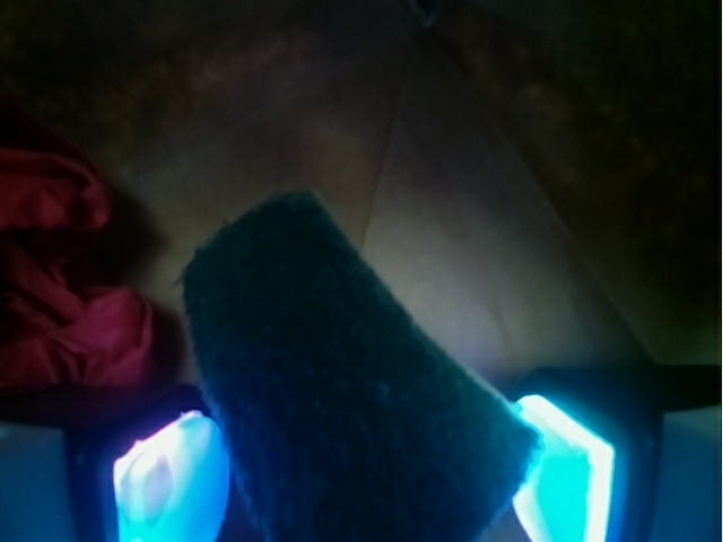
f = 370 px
<question>Need depth of point (552,304) from the camera.
Options: 5.0 inches | 3.3 inches</question>
<answer>3.3 inches</answer>
<question>How far apart are point (513,280) and point (551,278) in real space, point to point in inches?</question>
<answer>0.4 inches</answer>
<question>Point (536,303) is how far from the camera?
Options: 2.3 inches | 1.6 inches | 1.1 inches | 3.3 inches</question>
<answer>3.3 inches</answer>
